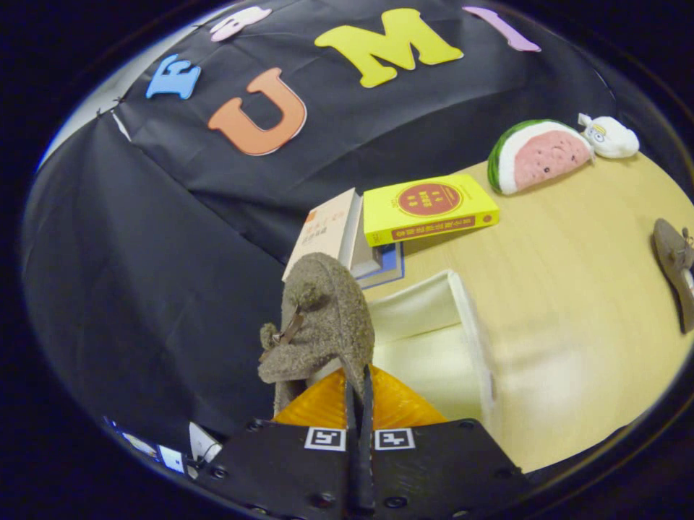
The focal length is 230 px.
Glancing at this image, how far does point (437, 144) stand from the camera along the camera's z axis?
23.18 inches

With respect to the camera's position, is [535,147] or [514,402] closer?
[514,402]

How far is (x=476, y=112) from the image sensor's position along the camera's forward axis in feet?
1.549

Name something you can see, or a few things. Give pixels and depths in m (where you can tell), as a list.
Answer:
- fuzzy brown shoe (320, 325)
- cream box (470, 325): 0.165 m

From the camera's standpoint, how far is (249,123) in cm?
59.3

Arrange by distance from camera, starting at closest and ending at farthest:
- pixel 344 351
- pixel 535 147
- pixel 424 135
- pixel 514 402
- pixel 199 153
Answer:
1. pixel 344 351
2. pixel 514 402
3. pixel 535 147
4. pixel 424 135
5. pixel 199 153

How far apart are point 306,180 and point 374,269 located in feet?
1.553

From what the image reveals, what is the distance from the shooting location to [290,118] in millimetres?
582

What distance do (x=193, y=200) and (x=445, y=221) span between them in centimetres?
89.6

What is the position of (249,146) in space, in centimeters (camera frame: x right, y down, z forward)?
(-34.3, -44.4, 65.6)

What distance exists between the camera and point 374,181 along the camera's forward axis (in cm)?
72.4

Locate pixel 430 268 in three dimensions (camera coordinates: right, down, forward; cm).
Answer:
(15.6, 1.8, 41.8)

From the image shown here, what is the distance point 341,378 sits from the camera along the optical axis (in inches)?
4.76

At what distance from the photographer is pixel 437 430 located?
0.190 feet

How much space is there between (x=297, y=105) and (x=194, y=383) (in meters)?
1.138

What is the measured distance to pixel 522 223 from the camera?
0.339 m

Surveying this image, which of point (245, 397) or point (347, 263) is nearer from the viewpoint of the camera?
point (347, 263)

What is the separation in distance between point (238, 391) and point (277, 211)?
826 millimetres
